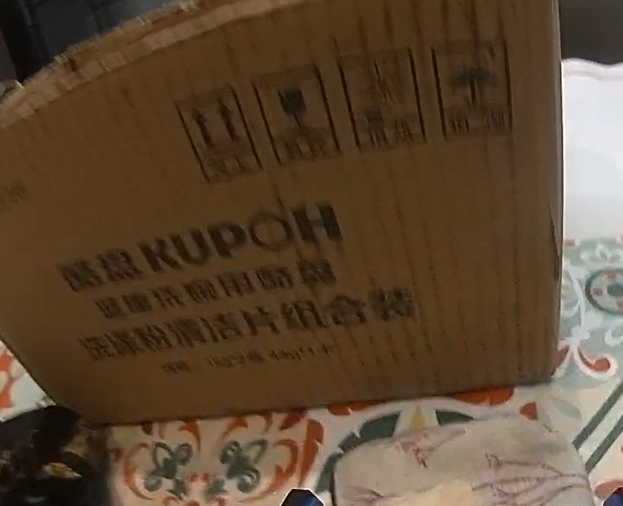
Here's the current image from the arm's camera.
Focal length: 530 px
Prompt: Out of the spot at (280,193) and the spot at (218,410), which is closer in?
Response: spot at (280,193)

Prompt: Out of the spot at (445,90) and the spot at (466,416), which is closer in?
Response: spot at (445,90)

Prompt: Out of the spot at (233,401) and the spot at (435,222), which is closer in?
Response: spot at (435,222)

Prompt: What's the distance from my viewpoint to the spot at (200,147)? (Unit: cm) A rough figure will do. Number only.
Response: 14

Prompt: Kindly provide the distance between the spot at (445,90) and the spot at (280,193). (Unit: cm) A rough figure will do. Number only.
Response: 5

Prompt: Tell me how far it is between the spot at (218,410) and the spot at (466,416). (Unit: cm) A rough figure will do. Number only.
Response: 11

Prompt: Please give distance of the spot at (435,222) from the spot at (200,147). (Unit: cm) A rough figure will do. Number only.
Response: 7

